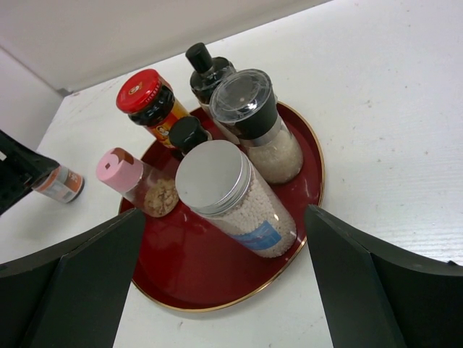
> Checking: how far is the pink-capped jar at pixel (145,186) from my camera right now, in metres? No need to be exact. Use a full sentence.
The pink-capped jar at pixel (145,186) is at a depth of 0.37 metres.
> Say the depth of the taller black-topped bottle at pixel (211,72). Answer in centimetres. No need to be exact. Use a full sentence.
The range from the camera to the taller black-topped bottle at pixel (211,72) is 32 centimetres.
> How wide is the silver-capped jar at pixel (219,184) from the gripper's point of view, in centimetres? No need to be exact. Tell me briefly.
The silver-capped jar at pixel (219,184) is roughly 5 centimetres across.
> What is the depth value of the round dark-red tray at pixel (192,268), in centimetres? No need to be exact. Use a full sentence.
The round dark-red tray at pixel (192,268) lies at roughly 35 centimetres from the camera.
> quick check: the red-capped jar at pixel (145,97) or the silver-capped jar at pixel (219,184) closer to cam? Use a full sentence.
Measured from the camera, the closer of the red-capped jar at pixel (145,97) and the silver-capped jar at pixel (219,184) is the silver-capped jar.
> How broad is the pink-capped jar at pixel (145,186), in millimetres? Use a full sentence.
To grasp the pink-capped jar at pixel (145,186), the gripper must open about 52 millimetres.
